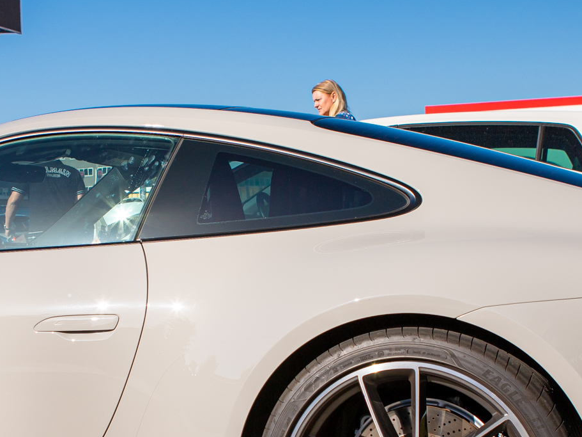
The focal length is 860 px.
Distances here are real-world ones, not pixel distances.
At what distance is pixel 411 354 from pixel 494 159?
2.18 ft

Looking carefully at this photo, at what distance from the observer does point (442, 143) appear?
2.60 m

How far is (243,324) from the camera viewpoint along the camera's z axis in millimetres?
2203

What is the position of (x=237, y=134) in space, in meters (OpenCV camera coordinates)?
(-0.16, -0.24, 2.51)

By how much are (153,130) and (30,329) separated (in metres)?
0.70

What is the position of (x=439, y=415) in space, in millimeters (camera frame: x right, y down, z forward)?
(365, 496, 2200)

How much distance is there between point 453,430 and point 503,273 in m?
0.41

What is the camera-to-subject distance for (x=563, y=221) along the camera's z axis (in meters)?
2.23

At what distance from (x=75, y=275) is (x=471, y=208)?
108 cm

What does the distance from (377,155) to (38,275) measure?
3.32 feet

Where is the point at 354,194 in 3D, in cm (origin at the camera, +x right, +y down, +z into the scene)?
(16, -6, 235)

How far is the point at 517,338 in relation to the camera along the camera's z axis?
81.4 inches

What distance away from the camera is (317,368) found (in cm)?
217

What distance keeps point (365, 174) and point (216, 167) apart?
42 centimetres

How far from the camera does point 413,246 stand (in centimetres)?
220

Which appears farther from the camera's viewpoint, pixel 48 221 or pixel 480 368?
pixel 48 221

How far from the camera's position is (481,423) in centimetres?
213

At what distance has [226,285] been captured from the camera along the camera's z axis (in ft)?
7.40

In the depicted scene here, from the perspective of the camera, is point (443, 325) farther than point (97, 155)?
No

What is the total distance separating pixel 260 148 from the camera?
2.47 meters
